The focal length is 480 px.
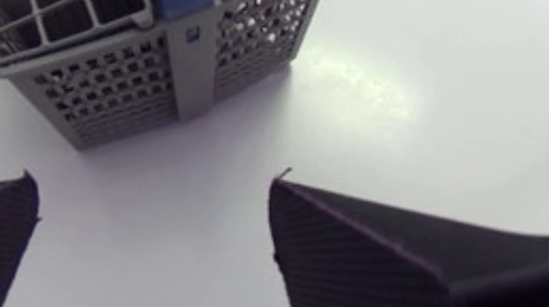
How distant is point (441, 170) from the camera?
0.27 m

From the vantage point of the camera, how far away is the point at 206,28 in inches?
6.93

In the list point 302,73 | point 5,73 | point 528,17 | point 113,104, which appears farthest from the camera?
point 528,17

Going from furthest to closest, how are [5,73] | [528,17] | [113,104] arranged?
[528,17], [113,104], [5,73]

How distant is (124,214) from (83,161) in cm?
4.0

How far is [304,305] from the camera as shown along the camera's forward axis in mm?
90

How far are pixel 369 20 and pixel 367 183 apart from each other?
4.60 inches

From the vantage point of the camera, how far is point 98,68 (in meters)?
0.17

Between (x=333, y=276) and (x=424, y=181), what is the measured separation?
0.672 ft

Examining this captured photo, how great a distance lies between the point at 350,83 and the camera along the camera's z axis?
0.953ft

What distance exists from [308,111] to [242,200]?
0.218 ft

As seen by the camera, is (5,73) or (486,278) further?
(5,73)

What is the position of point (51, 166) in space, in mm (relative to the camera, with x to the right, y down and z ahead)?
(-125, 10, 252)

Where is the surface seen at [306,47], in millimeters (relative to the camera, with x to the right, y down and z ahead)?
(21, -66, 300)

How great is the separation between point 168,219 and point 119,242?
2.8cm

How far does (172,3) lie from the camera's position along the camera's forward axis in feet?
0.50

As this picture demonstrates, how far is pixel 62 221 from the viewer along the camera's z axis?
9.42 inches

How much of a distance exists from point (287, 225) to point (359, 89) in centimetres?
20.1

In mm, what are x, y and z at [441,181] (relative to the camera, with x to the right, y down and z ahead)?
(97, 19, 268)

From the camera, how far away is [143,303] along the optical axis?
0.23 meters

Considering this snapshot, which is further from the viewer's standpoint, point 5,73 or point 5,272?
point 5,73

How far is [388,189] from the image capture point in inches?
10.38

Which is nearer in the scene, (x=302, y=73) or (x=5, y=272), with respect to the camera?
(x=5, y=272)
